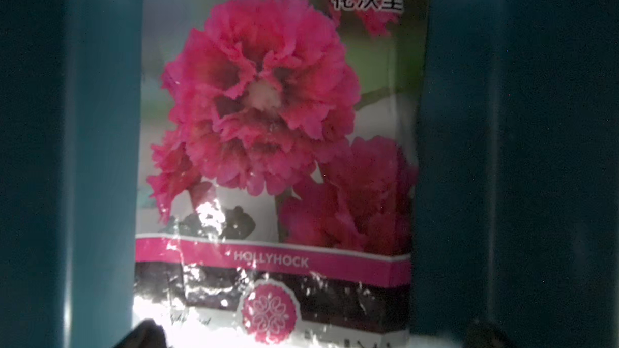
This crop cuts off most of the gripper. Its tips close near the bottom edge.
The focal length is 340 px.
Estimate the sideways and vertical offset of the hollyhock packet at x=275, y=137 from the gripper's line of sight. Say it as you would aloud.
One centimetre left and three centimetres up
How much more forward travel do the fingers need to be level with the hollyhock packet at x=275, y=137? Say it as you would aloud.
Six centimetres
